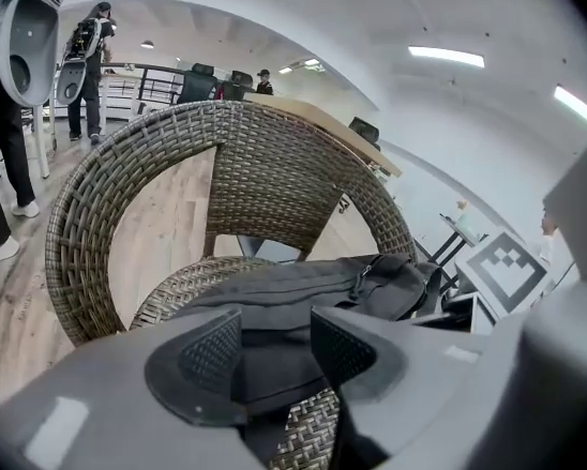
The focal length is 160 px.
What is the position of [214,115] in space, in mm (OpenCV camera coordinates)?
(-120, -187, 198)

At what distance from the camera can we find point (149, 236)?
0.65 m

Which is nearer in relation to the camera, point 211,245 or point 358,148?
point 211,245

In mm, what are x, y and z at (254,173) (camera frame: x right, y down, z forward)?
(-73, -116, 288)

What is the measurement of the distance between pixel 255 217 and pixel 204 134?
0.18 meters

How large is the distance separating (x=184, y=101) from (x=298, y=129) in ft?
9.07

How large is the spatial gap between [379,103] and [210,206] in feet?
16.24

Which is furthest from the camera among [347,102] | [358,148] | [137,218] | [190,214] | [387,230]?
[347,102]

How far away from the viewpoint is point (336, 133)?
14.10 inches

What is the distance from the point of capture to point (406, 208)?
3.23 m

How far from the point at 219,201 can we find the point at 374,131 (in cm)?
176.1

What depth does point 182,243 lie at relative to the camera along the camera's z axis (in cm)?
73.1

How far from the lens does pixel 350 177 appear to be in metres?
0.34

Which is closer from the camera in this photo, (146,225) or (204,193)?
(146,225)

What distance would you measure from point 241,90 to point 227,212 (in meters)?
2.31

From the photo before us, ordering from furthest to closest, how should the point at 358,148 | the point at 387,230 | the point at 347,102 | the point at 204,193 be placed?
the point at 347,102 → the point at 204,193 → the point at 358,148 → the point at 387,230

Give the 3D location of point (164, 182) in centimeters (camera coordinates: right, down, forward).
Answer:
(-99.3, -40.6, 99.5)

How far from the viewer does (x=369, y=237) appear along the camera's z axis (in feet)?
6.68

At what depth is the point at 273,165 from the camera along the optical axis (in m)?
0.30

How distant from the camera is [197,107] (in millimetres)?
175

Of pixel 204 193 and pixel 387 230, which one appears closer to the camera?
pixel 387 230

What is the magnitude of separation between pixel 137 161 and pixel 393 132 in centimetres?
475.0

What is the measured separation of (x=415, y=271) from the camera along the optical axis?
22.0 cm
